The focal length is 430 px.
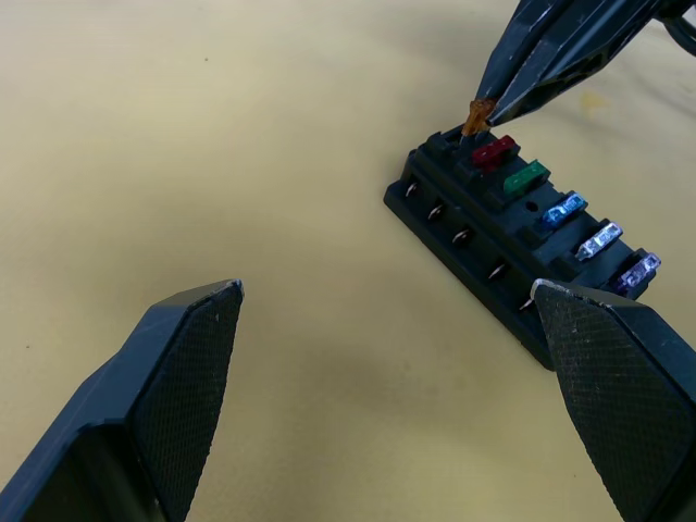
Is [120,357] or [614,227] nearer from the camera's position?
[120,357]

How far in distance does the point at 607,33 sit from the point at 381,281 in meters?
0.100

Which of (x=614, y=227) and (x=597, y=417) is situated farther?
(x=614, y=227)

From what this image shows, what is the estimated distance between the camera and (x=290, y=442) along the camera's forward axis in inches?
4.34

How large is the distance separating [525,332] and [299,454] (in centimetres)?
8.0

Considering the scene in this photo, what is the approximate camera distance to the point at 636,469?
68 millimetres

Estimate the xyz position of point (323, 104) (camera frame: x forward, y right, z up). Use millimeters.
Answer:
(188, -10, 68)

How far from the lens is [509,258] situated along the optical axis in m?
0.137

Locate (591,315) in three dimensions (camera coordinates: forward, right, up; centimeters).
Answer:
(7.9, 4.5, -1.0)

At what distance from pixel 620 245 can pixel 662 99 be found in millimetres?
147

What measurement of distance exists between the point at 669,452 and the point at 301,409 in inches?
3.19

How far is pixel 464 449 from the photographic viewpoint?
0.387 feet

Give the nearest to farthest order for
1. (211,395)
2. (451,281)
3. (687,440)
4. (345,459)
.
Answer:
(687,440), (211,395), (345,459), (451,281)

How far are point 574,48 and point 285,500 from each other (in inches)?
5.75

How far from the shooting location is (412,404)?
125 millimetres

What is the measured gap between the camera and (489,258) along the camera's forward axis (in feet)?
0.474

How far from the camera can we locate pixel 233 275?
0.443 ft

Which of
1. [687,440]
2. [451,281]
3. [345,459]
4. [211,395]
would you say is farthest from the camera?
[451,281]

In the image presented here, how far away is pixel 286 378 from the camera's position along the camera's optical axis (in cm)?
11.8

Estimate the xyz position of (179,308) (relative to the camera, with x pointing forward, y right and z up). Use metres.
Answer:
(0.074, -0.029, -0.008)

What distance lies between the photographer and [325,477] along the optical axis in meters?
0.109

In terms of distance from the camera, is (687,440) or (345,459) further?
(345,459)
